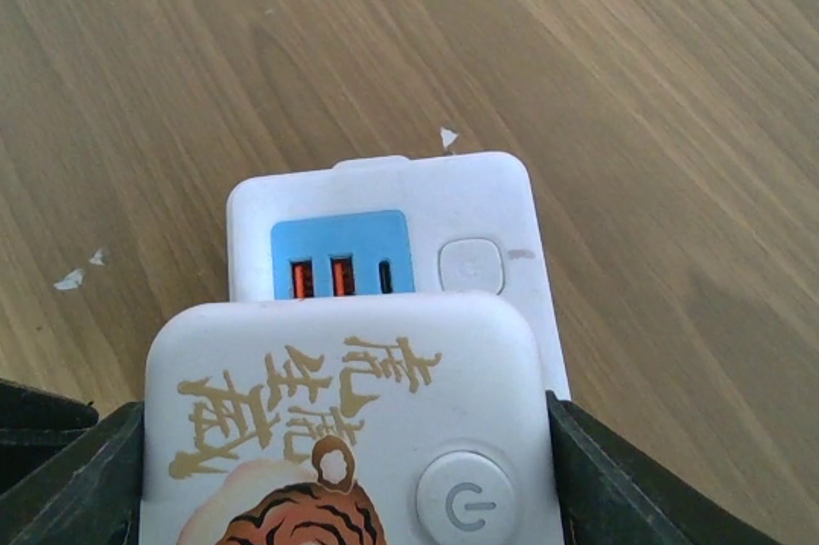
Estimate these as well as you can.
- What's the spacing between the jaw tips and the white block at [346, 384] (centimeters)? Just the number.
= 2.0
